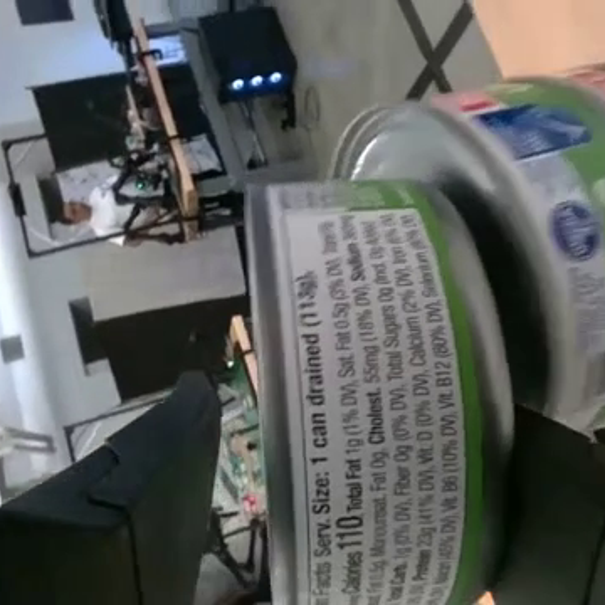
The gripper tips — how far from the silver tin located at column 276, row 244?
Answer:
~4.0 cm
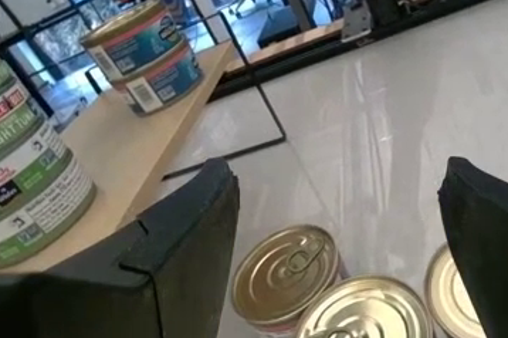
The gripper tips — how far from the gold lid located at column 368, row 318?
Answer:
~19.6 cm
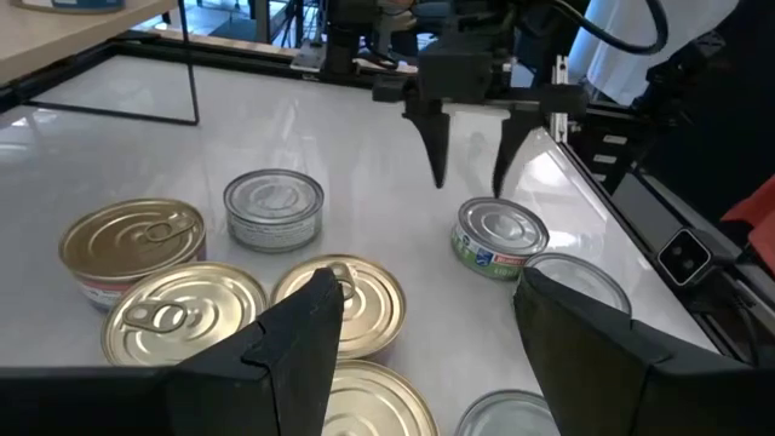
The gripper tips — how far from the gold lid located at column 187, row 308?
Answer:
~17.9 cm
